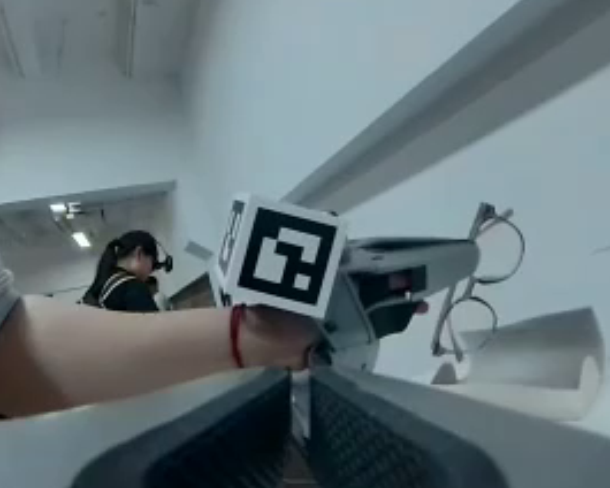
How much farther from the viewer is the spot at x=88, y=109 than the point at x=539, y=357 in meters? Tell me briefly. By about 2.3 meters.
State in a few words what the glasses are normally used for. Helping someone see clearly.
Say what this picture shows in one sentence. A person's arm reaches in with a hand-held gripper that has a black-and-white marker cube on it, next to a pair of glasses, in a white room.
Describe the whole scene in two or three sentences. A bare arm with a red band at the wrist extends from the left toward a grey gripper device carrying a cube with a black-and-white square pattern. A pair of thin-framed glasses is near the device's tip, with a pale curved object below them on the right. In the background, a dark-haired person in dark clothing with something on their head is in a white room with ceiling lights.
